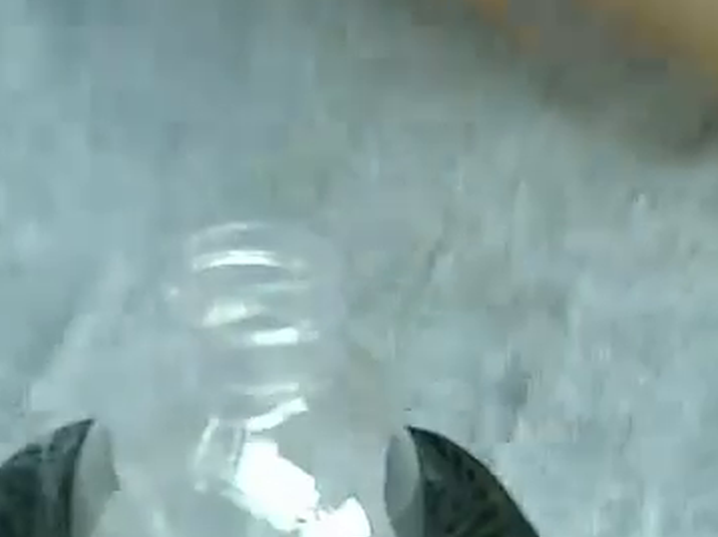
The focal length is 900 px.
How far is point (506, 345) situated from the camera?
0.190 meters

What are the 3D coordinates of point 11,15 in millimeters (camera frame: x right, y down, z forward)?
(-66, -48, 167)

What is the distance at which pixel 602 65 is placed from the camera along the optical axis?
0.183m

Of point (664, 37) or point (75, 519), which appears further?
point (664, 37)

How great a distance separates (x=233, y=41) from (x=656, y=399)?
114mm

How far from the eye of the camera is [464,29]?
179mm

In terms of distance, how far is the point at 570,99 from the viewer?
184 millimetres

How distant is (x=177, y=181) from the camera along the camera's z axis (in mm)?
177

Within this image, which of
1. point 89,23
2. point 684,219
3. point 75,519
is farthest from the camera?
point 684,219

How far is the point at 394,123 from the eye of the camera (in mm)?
180

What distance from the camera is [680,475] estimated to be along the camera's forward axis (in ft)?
0.651

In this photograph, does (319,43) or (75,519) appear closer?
(75,519)

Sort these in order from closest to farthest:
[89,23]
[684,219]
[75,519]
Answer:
1. [75,519]
2. [89,23]
3. [684,219]

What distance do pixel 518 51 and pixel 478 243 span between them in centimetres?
3.8

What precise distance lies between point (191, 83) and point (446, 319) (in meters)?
0.070

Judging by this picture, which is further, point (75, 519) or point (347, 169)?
point (347, 169)

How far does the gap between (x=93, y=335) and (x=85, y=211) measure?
2.5cm

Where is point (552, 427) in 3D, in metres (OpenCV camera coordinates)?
(0.040, 0.033, 0.193)

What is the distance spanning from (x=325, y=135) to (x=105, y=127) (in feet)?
0.142

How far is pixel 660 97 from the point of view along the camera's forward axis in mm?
186

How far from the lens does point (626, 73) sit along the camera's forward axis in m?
0.184

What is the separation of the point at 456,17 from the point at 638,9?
0.033 metres

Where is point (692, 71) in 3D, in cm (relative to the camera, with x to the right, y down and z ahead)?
(6.5, -3.9, 18.6)
